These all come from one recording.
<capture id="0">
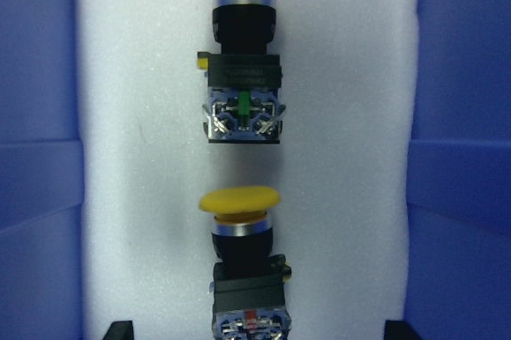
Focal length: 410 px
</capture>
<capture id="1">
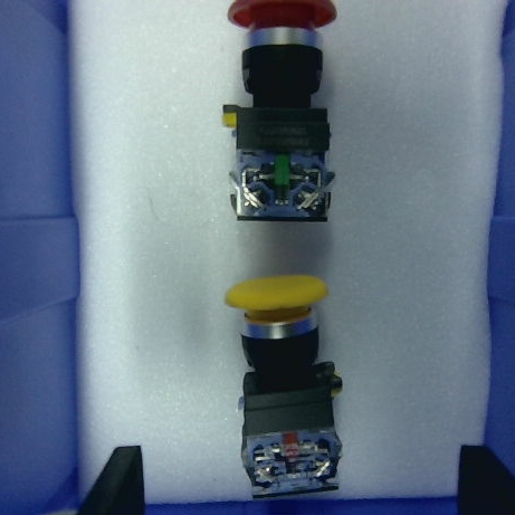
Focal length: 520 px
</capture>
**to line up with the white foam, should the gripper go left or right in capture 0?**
right

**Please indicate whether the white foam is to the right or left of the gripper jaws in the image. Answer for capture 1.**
right

